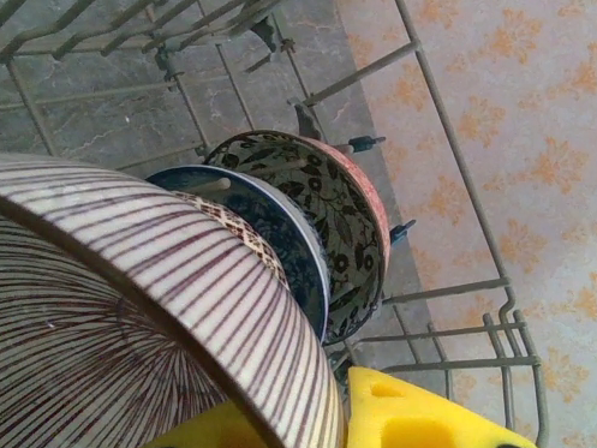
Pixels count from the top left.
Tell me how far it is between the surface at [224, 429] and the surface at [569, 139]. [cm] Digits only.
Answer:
48.1
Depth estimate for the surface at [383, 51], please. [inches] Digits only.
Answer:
22.4
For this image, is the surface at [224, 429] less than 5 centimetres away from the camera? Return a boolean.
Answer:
false
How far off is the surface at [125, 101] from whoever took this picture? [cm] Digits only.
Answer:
30.3
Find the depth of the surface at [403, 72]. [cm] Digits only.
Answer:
55.4
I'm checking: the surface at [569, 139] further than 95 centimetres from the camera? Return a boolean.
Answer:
false
